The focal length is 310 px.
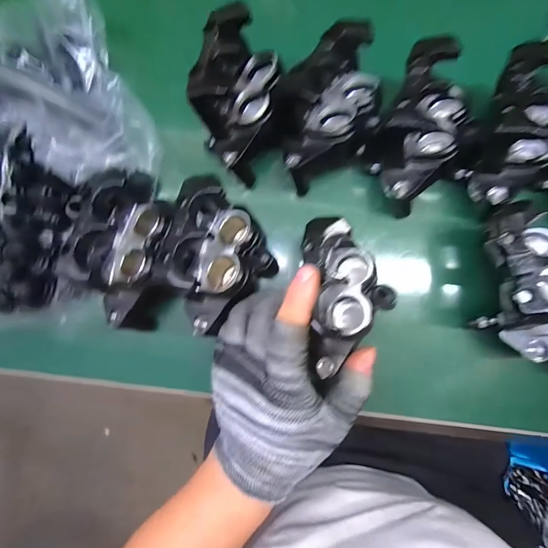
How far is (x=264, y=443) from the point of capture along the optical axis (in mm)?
200

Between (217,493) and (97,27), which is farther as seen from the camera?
(97,27)

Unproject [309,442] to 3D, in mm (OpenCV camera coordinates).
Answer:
(23, 108, 201)

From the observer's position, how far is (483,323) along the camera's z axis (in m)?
0.25

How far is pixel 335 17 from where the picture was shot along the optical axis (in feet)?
2.76

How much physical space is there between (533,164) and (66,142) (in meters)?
0.34

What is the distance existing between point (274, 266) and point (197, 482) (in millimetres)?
177

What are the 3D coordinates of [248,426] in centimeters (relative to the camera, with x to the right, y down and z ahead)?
(-1.6, 9.9, 20.3)

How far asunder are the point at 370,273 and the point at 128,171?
0.20m

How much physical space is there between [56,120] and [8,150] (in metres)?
0.04

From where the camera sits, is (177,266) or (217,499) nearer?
(177,266)

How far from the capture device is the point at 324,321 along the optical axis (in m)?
0.23

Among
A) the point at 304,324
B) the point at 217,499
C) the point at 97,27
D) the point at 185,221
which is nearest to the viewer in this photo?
the point at 304,324

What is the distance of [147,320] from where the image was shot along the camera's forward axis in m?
0.25

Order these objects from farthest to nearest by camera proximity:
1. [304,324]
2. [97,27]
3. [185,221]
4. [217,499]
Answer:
[97,27]
[217,499]
[185,221]
[304,324]

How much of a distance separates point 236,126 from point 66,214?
148 mm

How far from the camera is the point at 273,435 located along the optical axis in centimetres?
19.6

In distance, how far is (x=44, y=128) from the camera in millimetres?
219

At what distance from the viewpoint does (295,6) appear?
2.779 ft

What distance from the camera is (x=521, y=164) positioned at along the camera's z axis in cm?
22.8

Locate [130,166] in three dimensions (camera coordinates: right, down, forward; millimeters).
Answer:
(-113, -85, 248)

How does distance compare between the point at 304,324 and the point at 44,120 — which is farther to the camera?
the point at 44,120

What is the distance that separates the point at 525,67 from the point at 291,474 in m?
0.32
